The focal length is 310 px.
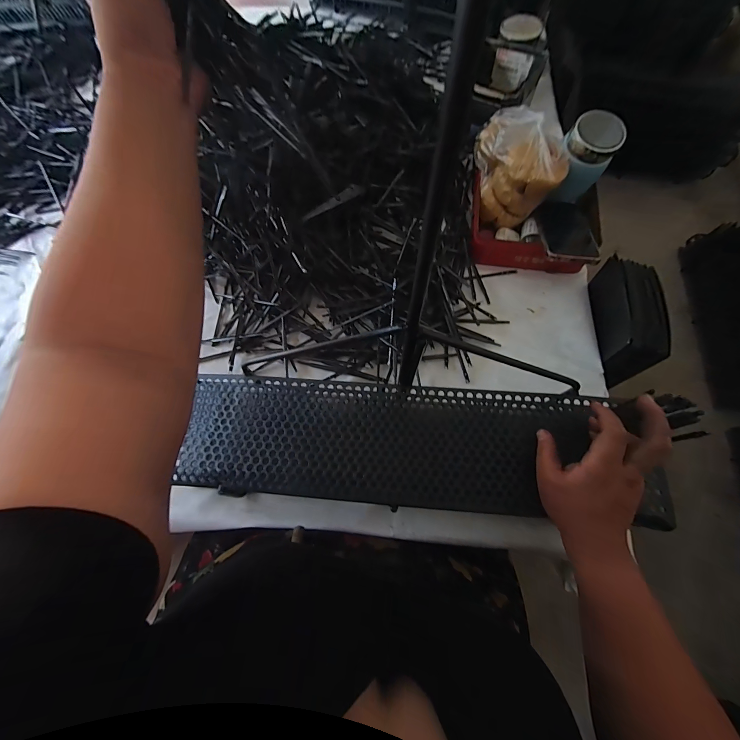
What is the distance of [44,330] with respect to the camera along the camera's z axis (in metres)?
0.203

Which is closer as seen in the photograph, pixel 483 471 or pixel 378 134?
pixel 483 471

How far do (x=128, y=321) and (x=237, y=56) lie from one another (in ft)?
0.846

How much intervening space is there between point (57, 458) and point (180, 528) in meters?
0.279

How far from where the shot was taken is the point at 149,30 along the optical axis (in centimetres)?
22.8

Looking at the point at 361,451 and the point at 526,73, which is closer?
the point at 361,451

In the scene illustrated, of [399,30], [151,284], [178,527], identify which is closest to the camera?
[151,284]

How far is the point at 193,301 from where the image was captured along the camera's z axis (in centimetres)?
26.4

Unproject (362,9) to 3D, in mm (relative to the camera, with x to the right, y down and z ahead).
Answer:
(-19, -929, 802)

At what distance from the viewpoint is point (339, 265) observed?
515 millimetres

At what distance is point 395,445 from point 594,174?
0.539 metres

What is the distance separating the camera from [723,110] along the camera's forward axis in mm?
1027

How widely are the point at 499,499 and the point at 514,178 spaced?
467 mm

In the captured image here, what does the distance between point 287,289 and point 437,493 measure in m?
0.383

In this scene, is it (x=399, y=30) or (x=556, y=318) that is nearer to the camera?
(x=556, y=318)

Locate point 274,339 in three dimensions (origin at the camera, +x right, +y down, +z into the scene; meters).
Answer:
(-0.158, -0.051, 0.518)

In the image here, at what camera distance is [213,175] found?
0.528 metres

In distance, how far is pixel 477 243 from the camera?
1.759ft

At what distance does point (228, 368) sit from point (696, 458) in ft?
3.957

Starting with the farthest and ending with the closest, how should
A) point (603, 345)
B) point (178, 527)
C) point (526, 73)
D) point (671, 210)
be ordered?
point (671, 210) > point (526, 73) > point (603, 345) > point (178, 527)

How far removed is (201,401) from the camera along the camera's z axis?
1.336ft

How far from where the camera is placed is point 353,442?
377mm

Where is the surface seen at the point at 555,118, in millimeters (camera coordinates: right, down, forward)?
(397, -540, 668)
